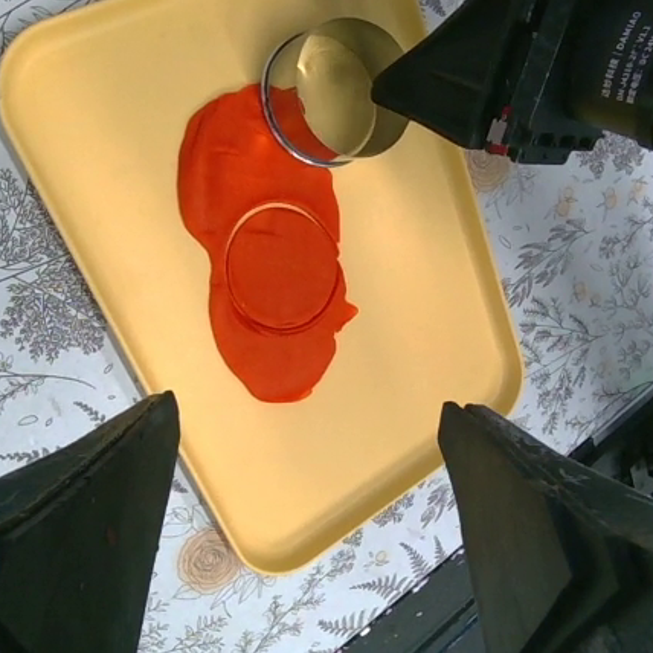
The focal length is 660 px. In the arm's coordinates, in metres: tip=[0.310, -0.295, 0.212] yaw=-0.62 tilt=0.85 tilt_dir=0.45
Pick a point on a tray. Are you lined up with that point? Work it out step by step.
Tray: at (118, 66)
Going straight down, the gripper lands at: (125, 320)
Gap right in the image ~ 0.000 m
Gap up in the image ~ 0.117 m
Image right, in the arm's axes = (cos(yaw), sin(yaw)) = (cos(-0.62), sin(-0.62)) = (0.814, -0.581)
Image up, in the arm's axes = (-sin(yaw), cos(yaw)) = (0.581, 0.814)
Move = gap right * image right + gap up * image up = 0.000 * (0.814, -0.581) + 0.117 * (0.581, 0.814) = (0.068, 0.095) m
Target = tip + move = (0.310, -0.295) + (0.068, 0.095) = (0.378, -0.200) m
Length of the move = sqrt(0.068**2 + 0.095**2) = 0.117 m
Lined up (within 0.02 m)? 0.117 >= 0.02, so no
